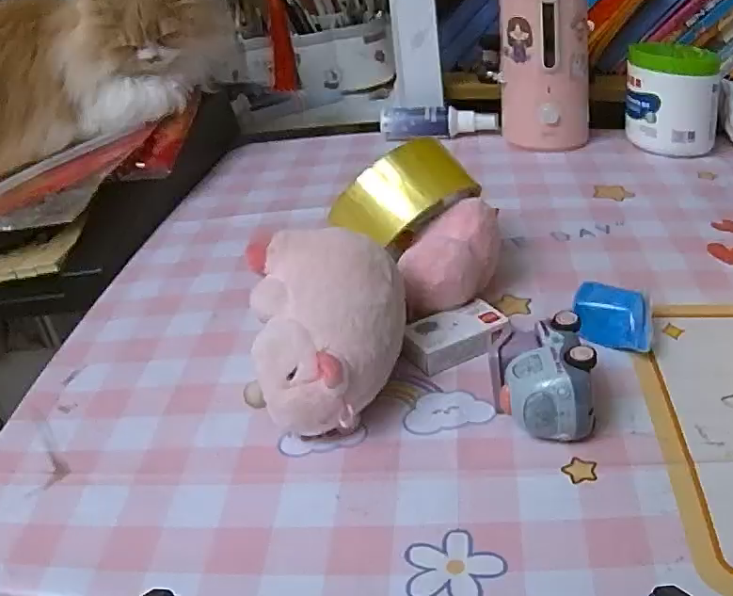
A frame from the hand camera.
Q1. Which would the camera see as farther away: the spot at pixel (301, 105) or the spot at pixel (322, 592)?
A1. The spot at pixel (301, 105)

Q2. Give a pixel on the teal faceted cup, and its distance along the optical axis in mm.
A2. I can't find the teal faceted cup in this picture.

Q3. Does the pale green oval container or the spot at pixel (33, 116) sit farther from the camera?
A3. No pale green oval container in view, so I can't say.

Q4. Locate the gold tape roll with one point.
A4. (404, 189)

